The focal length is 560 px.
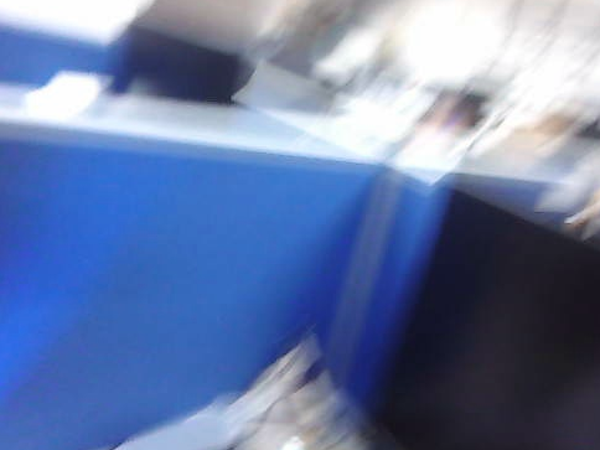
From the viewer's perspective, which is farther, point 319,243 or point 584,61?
point 584,61

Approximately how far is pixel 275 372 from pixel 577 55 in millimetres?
2997

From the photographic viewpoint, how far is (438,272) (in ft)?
1.960

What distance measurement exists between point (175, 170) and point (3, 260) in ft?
0.679

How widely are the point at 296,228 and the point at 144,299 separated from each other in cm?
23.6

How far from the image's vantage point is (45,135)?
1.908 ft

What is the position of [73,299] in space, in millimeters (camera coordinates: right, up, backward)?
(-264, -87, -671)

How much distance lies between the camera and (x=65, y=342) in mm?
686

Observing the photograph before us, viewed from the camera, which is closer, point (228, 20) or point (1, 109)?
point (1, 109)

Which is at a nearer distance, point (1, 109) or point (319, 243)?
point (1, 109)

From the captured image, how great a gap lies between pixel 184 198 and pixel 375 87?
2.670 m

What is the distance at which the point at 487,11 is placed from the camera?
3303 mm

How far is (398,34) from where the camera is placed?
3.533m

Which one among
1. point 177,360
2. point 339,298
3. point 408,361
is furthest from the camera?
point 339,298

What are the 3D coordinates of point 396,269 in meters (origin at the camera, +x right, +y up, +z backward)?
(0.149, -0.069, -0.868)

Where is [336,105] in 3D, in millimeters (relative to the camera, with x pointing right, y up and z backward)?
(203, 658, -3134)

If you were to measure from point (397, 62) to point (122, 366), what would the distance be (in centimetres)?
310.0

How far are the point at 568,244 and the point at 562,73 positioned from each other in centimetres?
310.1

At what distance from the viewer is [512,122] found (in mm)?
2918

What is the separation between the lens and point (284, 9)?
359.7 cm

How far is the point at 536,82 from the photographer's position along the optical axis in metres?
3.257

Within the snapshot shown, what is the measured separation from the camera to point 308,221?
0.834 meters

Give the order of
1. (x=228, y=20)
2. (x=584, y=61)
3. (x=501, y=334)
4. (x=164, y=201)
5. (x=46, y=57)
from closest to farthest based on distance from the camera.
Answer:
(x=501, y=334)
(x=164, y=201)
(x=46, y=57)
(x=584, y=61)
(x=228, y=20)
